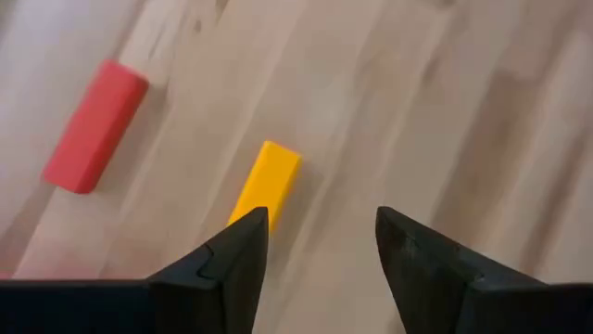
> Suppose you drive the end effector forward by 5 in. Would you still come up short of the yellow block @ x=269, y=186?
No
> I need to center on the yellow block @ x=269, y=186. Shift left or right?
Left, no doubt.
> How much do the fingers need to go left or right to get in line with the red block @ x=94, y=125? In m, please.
It comes to 0.123 m to the left.
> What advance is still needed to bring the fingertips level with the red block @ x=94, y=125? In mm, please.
Estimated 65 mm.
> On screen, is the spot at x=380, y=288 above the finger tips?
No.
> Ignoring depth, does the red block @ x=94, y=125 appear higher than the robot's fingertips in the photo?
Yes.
